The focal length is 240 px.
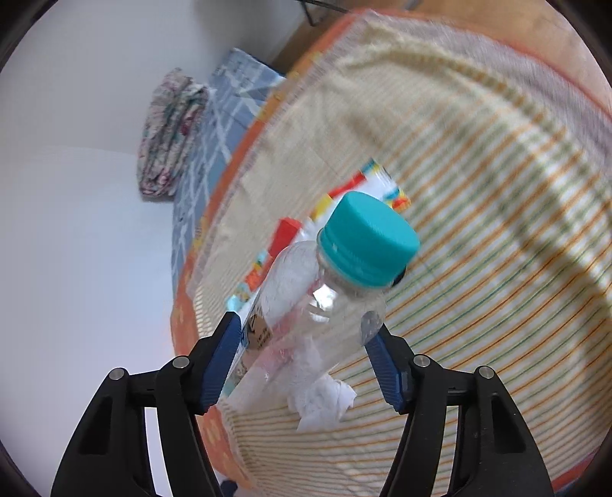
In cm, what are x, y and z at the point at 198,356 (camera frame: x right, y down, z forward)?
(-3.9, 3.8, 7.7)

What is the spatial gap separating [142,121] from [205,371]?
183.4 centimetres

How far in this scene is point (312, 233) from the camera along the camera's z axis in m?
0.17

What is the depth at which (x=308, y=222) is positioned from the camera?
18.0 centimetres

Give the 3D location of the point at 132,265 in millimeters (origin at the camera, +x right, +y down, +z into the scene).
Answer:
(-815, 57, 923)

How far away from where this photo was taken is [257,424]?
10.36 inches

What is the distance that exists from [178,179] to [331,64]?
1.26 meters

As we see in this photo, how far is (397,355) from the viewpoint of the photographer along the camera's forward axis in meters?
0.08

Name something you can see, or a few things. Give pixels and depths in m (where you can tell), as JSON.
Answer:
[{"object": "folded blanket", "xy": [168, 129], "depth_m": 0.962}, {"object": "clear plastic bottle", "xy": [306, 290]}, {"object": "teal cap", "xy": [367, 237], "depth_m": 0.068}]

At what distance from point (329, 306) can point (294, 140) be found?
0.24m

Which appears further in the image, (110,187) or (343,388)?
(110,187)

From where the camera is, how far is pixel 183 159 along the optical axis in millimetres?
1130

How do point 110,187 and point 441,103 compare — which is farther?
point 110,187

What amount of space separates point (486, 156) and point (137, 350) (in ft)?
3.58

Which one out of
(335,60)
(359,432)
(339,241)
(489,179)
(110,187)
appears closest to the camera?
(339,241)

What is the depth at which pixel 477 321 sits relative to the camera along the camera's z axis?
0.11 m

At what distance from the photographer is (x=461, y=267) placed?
0.395ft

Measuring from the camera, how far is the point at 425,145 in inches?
5.52
